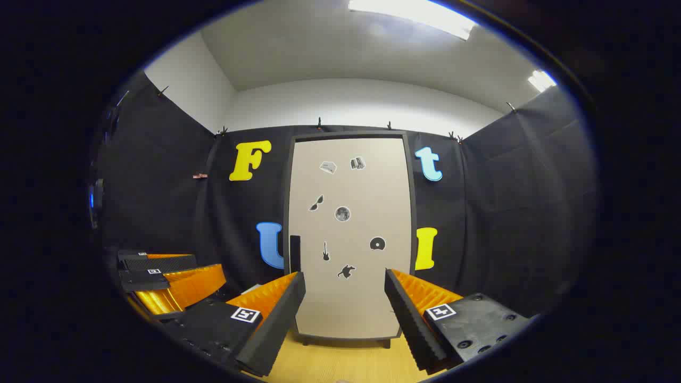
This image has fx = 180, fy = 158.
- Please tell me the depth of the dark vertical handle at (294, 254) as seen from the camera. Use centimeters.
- Approximately 40.4 cm.
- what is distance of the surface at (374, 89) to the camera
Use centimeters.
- Approximately 158.8 cm.
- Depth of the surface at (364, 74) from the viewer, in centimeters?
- Approximately 159.1 cm.
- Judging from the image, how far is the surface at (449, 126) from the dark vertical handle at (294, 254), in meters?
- Approximately 1.913 m.
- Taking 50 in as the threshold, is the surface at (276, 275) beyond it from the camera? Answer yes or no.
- No.
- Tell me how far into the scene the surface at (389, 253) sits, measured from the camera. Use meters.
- Approximately 0.394 m.
